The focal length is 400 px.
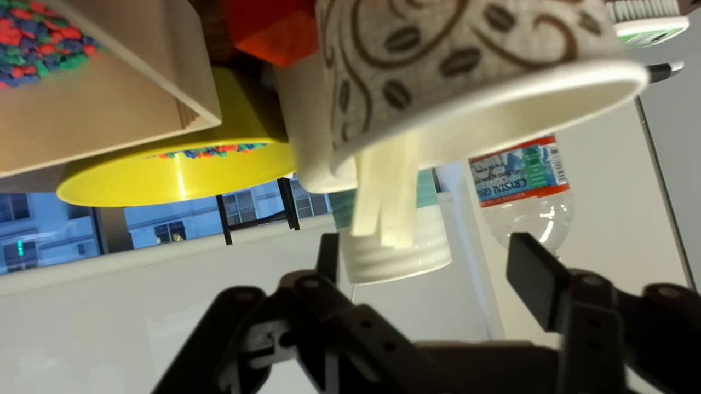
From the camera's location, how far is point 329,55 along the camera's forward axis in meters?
0.108

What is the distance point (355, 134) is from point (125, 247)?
0.905m

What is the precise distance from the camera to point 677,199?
4.305ft

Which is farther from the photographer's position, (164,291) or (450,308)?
(450,308)

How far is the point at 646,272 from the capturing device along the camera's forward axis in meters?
1.300

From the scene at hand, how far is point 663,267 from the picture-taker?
1.292 metres

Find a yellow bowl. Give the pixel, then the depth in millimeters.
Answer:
(181, 183), 371 millimeters

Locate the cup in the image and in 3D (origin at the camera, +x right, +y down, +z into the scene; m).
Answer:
(465,60), at (0.023, -0.029, 0.083)

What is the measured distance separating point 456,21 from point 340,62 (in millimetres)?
31

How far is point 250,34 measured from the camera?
0.137 metres

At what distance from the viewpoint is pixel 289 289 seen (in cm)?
11.9

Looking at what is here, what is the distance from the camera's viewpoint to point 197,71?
19.1 centimetres

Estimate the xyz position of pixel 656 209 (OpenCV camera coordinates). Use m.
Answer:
(0.989, 0.033, 1.309)

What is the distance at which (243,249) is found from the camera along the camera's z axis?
0.970 m

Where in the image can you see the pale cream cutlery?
[386,189]

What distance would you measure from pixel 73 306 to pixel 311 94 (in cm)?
76.4

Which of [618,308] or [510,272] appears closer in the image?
[618,308]

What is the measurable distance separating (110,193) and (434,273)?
3.846ft

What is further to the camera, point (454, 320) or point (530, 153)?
point (454, 320)

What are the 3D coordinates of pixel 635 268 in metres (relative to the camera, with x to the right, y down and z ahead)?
(0.917, 0.225, 1.309)
